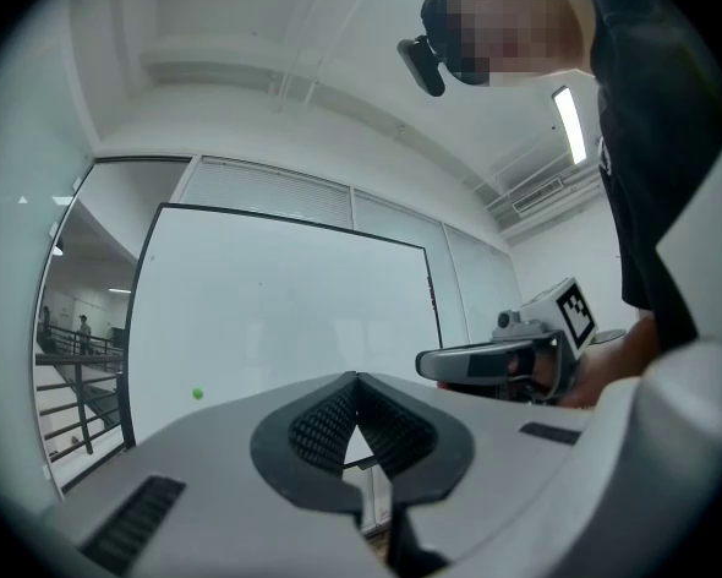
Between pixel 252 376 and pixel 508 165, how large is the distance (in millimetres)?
3628

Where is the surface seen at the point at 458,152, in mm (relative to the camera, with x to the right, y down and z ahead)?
(1396, -1923, 2071)

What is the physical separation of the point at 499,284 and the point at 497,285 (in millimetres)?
125

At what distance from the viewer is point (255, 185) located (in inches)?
38.82

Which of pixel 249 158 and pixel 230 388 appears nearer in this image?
pixel 230 388

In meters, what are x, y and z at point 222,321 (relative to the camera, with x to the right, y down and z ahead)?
(-0.416, 0.101, 0.472)

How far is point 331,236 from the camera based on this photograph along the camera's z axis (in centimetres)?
73.0

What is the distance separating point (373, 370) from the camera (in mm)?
674

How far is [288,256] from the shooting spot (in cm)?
62.4

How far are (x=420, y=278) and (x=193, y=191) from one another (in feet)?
4.577

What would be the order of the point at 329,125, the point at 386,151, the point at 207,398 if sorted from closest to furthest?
the point at 207,398 → the point at 329,125 → the point at 386,151

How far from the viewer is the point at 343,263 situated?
0.726 m

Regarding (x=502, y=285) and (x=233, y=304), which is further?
(x=502, y=285)

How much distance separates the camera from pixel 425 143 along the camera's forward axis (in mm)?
2015

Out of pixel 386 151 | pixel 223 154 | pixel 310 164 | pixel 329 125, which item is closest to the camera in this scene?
pixel 223 154

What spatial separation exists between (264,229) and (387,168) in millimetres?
1627

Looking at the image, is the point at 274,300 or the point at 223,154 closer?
the point at 274,300

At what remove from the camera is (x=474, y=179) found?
257.3cm

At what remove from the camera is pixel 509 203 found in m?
2.757

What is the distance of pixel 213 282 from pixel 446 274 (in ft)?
5.890

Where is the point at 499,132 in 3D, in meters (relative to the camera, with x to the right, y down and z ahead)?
(1.892, -2.076, 1.662)

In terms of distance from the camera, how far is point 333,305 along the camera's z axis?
2.178 feet

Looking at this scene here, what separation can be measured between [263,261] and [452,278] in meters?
1.726
